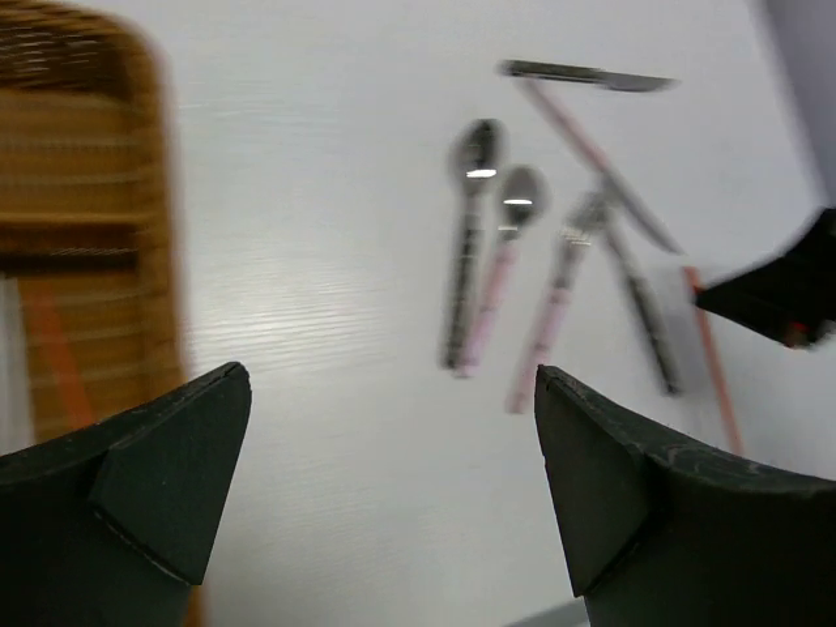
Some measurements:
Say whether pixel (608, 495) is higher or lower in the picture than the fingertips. Lower
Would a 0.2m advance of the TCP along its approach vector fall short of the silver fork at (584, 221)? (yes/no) Yes
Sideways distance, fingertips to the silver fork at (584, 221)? Right: 6.8in
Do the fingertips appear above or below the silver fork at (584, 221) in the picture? Below
